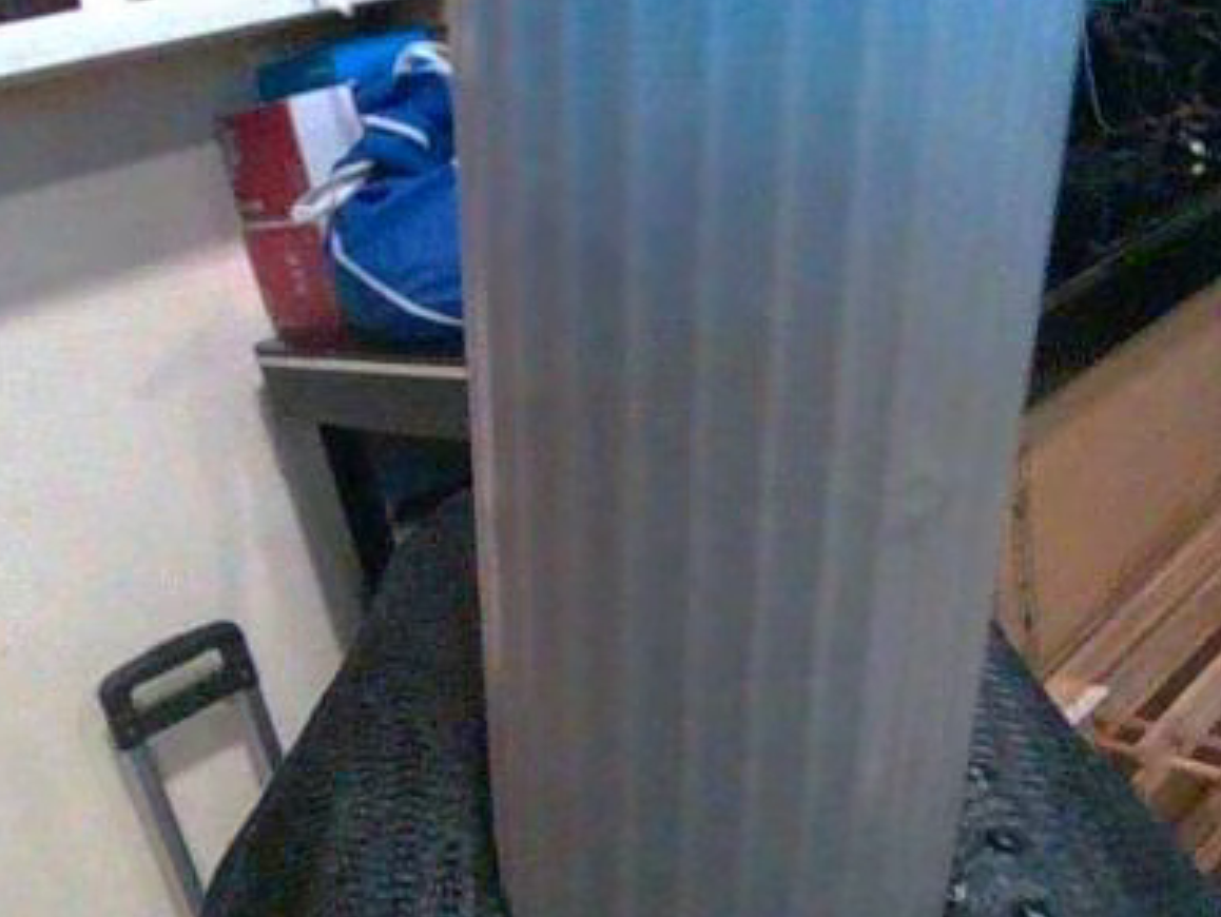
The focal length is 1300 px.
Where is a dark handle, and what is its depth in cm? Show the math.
Location: (134, 722)
Edge pixels: (105, 716), (248, 648)
Size in the image = sqrt((248 - 105)^2 + (716 - 648)^2) = 158 px
True size ≈ 14.3 cm
Depth = focal length * true size / size in the image = 1300 * 14.3 / 158 = 117.7 cm
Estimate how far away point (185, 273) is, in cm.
122.3
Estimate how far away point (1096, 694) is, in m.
0.782
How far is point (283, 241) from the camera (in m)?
1.201
